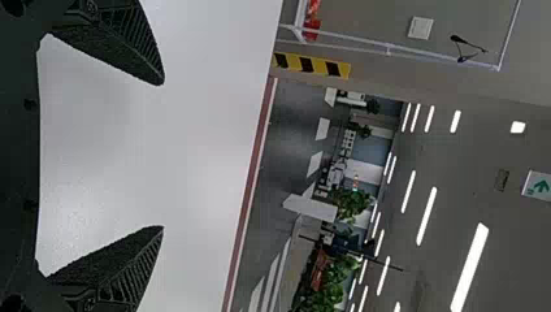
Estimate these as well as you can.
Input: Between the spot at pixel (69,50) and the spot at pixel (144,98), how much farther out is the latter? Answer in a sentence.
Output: How much farther the spot at pixel (144,98) is than the spot at pixel (69,50) from the camera: 0.065 meters.
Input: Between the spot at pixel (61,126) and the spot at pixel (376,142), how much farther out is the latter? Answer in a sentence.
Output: How much farther the spot at pixel (376,142) is than the spot at pixel (61,126) from the camera: 13.013 meters.
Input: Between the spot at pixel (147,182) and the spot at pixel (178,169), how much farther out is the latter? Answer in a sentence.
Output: How much farther the spot at pixel (178,169) is than the spot at pixel (147,182) from the camera: 0.041 meters.
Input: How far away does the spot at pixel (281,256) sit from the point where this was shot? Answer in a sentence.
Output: The spot at pixel (281,256) appears at a camera distance of 5.893 meters.
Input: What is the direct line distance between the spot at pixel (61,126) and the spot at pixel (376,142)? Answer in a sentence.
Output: The actual distance between the spot at pixel (61,126) and the spot at pixel (376,142) is close to 13.899 meters.
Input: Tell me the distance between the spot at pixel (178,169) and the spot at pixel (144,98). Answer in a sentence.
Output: The spot at pixel (178,169) and the spot at pixel (144,98) are 0.094 meters apart.
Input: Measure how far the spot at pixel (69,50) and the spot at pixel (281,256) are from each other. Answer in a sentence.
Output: A straight line from the spot at pixel (69,50) to the spot at pixel (281,256) would be 6.139 meters long.
